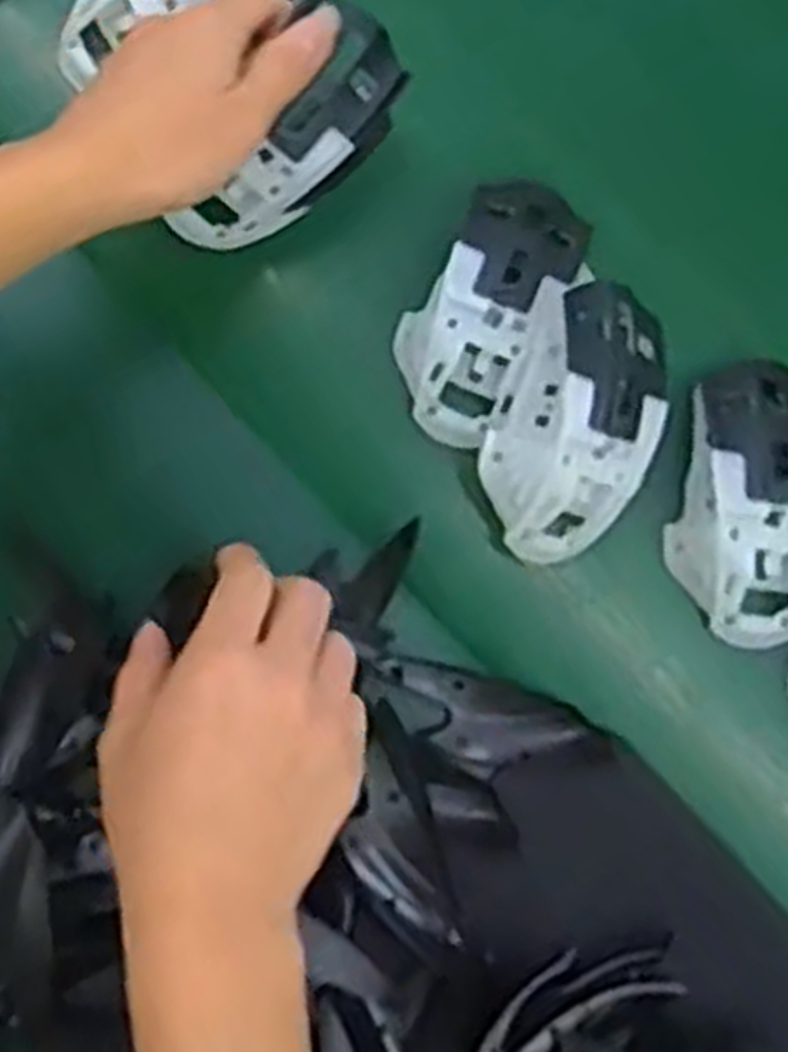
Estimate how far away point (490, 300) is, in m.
0.515
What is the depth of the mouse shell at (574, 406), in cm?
51.0
